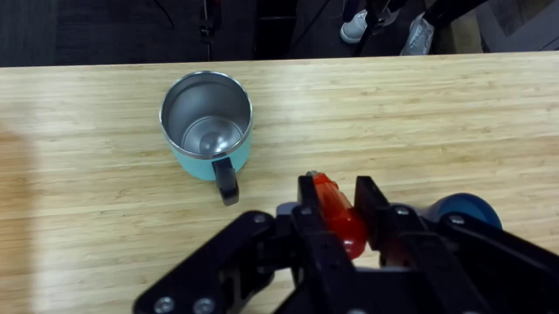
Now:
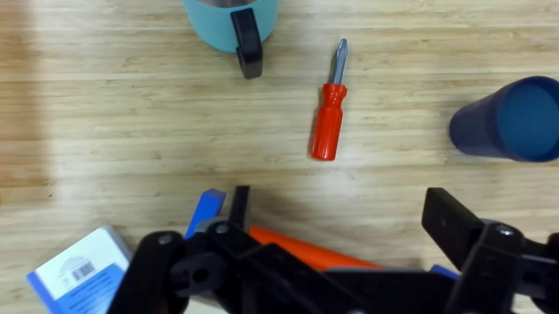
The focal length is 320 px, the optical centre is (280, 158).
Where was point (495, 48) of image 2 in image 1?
[430, 162]
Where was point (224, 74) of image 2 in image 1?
[206, 198]
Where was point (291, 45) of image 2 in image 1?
[263, 169]
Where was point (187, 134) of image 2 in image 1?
[173, 256]
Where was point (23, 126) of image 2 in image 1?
[17, 260]
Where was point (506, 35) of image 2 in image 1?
[436, 150]
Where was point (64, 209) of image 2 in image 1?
out of view
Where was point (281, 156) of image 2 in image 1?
hidden
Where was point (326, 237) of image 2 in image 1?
out of view
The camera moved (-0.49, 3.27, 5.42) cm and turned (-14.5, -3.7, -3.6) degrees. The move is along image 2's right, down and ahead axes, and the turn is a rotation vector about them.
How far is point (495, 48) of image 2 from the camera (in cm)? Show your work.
Same point in image 1: (430, 162)
Lens distortion: small
With the camera's turn undone = (430, 162) rotated by (14.5, 3.7, 3.6) degrees = (463, 89)
Disparity in y = 89 - 48 = 41 px
Pixels from centre = 89 - 158 = -69 px
Depth = (focal length * move down - pixels from centre * move ahead) / disparity = (320 * 3.27 - (-69) * 5.42) / 41 = (1046.4 - (-373.98)) / 41 = 1420.38 / 41 = 34.6 cm
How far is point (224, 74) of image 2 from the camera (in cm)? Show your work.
Same point in image 1: (206, 198)
Lens distortion: small
With the camera's turn undone = (206, 198) rotated by (14.5, 3.7, 3.6) degrees = (228, 113)
Disparity in y = 113 - 74 = 39 px
Pixels from centre = 113 - 158 = -45 px
Depth = (focal length * move down - pixels from centre * move ahead) / disparity = (320 * 3.27 - (-45) * 5.42) / 39 = (1046.4 - (-243.9)) / 39 = 1290.3 / 39 = 33.1 cm
